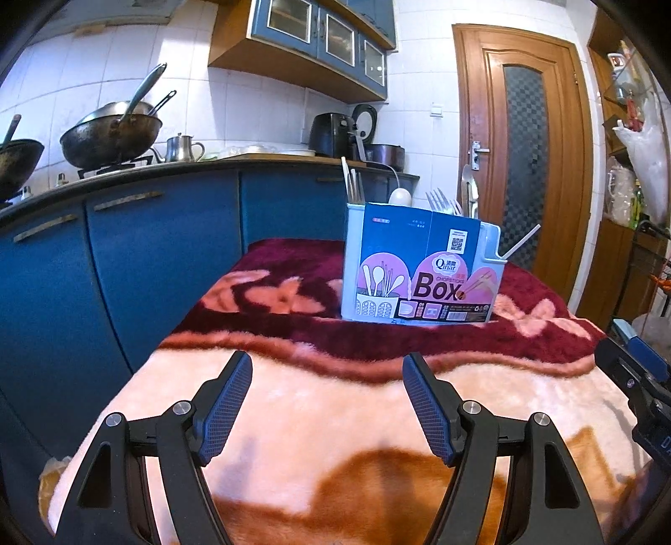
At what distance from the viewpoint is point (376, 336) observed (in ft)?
0.787

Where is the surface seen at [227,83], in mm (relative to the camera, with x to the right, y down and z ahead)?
(-466, -926, 840)

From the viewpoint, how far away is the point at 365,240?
9.65 inches

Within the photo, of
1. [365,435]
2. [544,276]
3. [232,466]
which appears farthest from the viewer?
[544,276]

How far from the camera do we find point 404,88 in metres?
1.268

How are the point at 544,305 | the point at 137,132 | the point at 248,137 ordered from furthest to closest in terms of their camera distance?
the point at 248,137, the point at 137,132, the point at 544,305

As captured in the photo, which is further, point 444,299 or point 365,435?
point 444,299

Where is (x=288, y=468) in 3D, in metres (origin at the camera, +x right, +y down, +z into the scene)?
(-0.023, 0.103, 0.119)

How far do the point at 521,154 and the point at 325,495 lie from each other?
1651 mm

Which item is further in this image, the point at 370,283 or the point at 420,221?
the point at 370,283

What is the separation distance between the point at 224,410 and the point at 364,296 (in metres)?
0.200

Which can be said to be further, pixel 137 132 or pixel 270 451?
pixel 137 132

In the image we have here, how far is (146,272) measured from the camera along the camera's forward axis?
0.448m

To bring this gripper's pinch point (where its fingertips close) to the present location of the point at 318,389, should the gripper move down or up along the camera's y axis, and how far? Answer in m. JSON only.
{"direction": "down", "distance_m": 0.041}

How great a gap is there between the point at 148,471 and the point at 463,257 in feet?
1.038

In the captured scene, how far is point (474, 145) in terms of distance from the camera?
3.796ft

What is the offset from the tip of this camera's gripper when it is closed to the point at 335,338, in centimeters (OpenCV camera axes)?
(0.5, 1.2, 10.5)

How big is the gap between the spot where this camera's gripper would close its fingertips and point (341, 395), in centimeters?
6.2

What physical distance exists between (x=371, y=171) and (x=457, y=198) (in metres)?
0.674

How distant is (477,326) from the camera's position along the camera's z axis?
25.6cm

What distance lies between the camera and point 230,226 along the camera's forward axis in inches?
23.42

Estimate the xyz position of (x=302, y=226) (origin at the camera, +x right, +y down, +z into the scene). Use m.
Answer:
(-0.088, -0.192, 0.807)

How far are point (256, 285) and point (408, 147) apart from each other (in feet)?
5.000

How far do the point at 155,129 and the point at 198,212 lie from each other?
308 millimetres

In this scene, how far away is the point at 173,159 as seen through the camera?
0.739 metres

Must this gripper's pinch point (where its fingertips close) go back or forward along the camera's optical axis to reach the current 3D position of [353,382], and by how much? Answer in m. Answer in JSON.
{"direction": "forward", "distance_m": 0.056}

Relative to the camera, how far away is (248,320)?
26.3 cm
